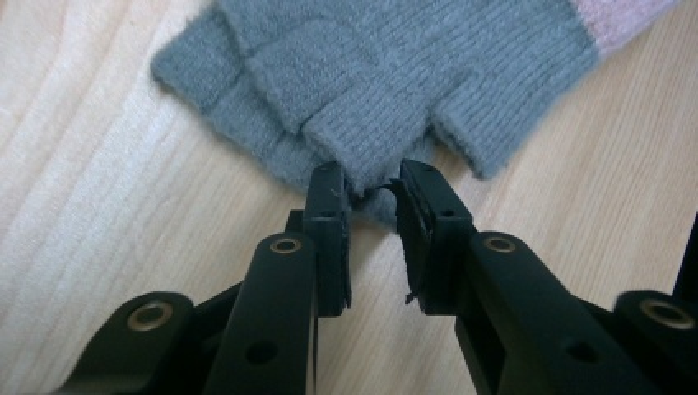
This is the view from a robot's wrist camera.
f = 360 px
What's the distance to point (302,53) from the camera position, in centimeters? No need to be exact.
11
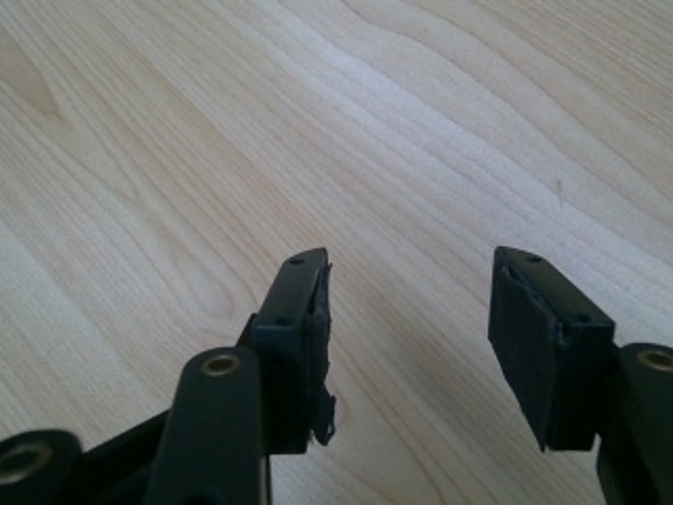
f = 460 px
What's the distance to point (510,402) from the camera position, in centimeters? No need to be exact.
13
